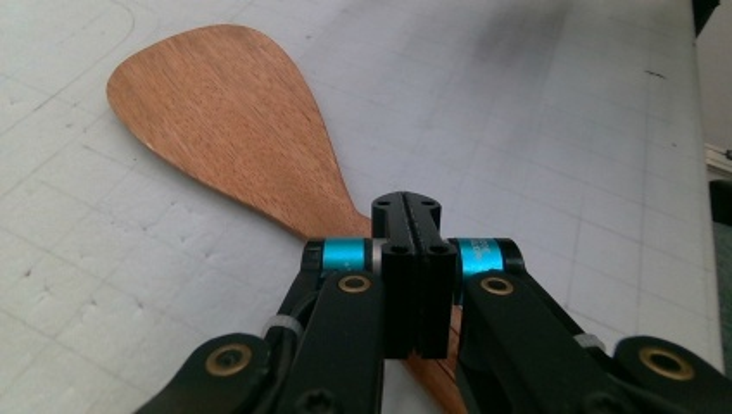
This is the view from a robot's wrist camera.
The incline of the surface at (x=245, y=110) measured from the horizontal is 4 degrees.
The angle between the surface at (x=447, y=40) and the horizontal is 0 degrees.
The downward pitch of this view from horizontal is 58 degrees.
